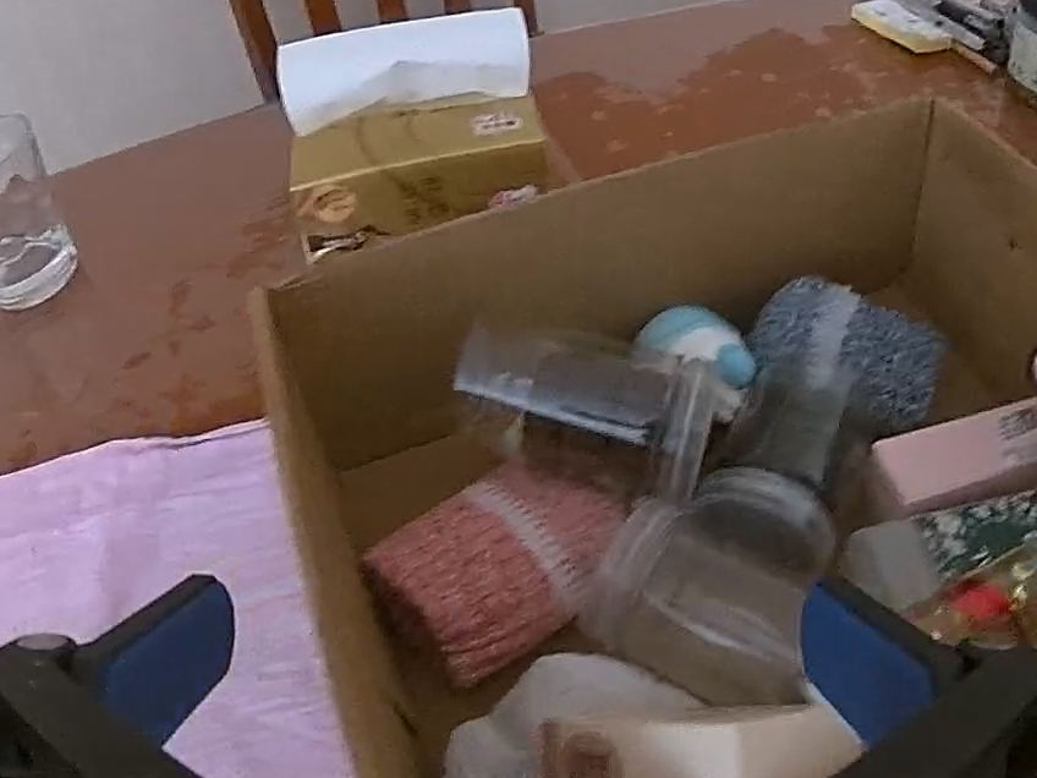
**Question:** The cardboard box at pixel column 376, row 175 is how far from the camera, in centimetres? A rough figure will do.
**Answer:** 44 centimetres

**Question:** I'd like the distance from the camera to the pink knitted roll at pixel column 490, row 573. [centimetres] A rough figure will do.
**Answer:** 29 centimetres

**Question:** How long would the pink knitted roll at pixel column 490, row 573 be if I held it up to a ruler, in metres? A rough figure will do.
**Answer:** 0.09 metres

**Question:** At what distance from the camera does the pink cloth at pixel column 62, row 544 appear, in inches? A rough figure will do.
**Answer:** 14 inches

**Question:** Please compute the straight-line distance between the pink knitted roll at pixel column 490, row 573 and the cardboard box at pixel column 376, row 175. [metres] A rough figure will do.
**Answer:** 0.22 metres

